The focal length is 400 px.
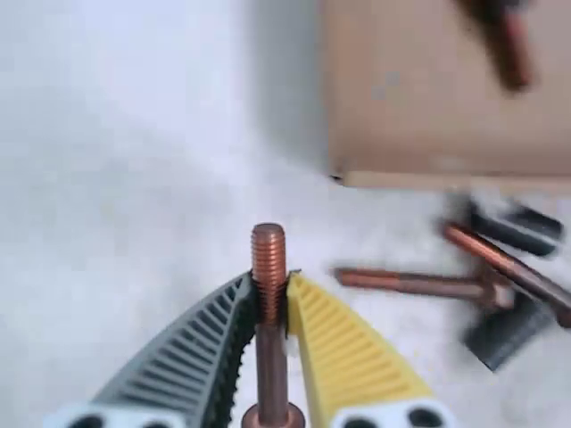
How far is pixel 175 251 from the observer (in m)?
0.180

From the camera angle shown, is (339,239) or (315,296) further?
(339,239)

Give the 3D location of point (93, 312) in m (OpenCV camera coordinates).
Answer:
(-0.086, 0.044, 0.180)

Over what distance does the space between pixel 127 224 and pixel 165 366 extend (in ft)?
0.344

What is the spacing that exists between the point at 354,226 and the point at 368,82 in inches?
2.48

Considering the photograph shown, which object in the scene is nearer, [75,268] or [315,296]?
[315,296]

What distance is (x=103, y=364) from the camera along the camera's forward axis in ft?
0.597

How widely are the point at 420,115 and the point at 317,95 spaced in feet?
0.150

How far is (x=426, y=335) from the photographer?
0.185 m

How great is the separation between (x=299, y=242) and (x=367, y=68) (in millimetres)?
80

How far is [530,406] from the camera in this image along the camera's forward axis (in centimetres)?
18.9

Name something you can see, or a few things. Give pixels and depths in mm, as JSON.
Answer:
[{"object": "copper bolt", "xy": [268, 267], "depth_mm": 117}]

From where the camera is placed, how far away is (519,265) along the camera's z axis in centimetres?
17.1

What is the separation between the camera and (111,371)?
0.598ft

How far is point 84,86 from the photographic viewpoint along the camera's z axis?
0.174 meters

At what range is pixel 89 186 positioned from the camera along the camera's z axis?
17.7 cm

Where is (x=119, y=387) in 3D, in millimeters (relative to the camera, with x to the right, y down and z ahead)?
(-34, 35, 82)
